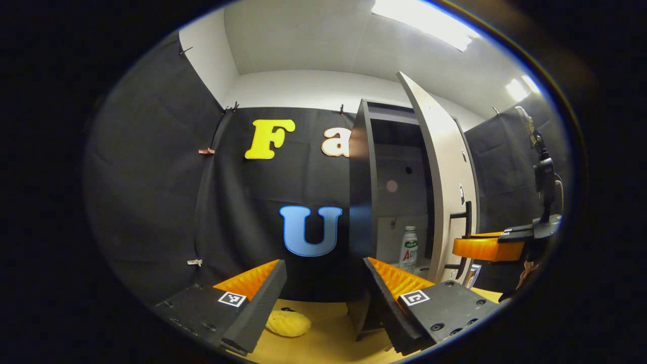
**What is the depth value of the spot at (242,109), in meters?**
0.882

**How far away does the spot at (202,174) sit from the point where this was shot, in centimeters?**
70.9

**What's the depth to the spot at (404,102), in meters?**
1.368

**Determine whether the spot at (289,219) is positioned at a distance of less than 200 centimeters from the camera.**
yep

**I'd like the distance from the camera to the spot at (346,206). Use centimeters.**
79.0

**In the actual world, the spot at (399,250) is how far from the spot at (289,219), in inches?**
20.9

